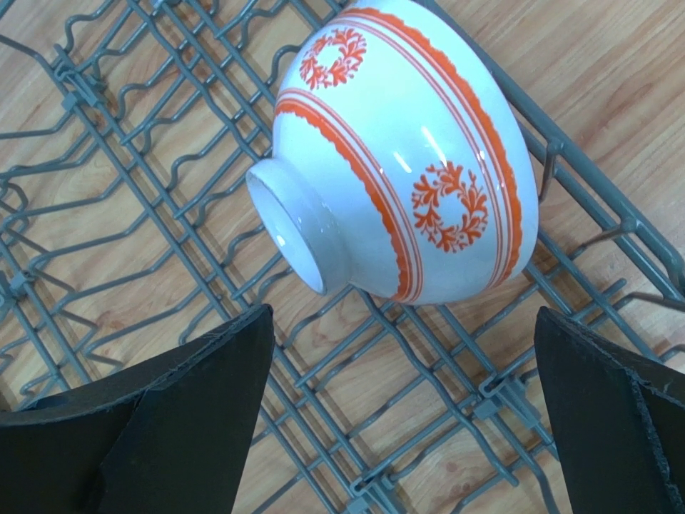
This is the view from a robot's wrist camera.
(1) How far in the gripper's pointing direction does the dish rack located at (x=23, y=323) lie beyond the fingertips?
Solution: 0.073 meters
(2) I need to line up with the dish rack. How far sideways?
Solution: 0.242 meters to the left
